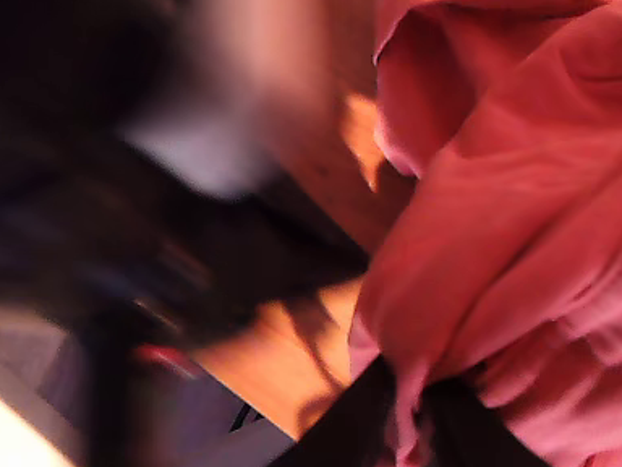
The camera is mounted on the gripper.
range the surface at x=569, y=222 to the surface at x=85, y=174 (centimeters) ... 9.2
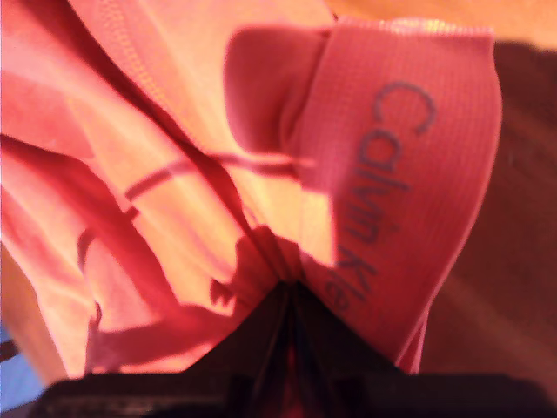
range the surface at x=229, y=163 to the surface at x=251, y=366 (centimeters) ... 7.4
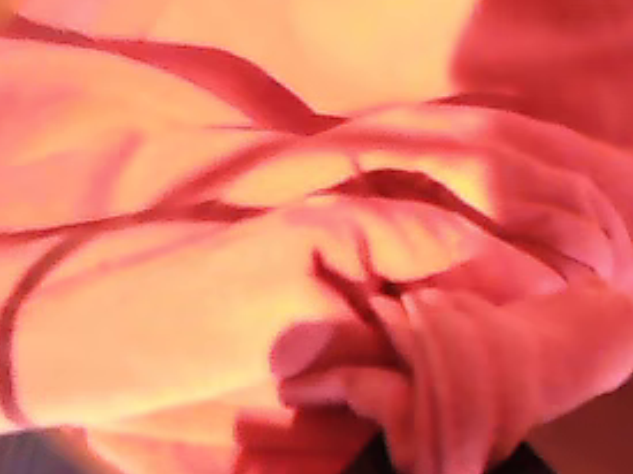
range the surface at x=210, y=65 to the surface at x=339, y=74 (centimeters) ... 3.6
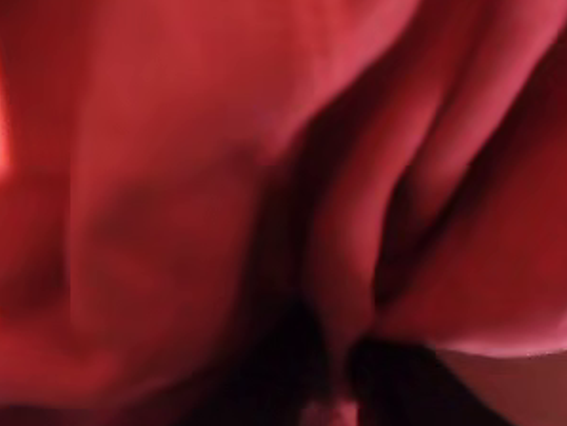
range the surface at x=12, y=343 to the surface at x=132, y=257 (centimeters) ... 2.5
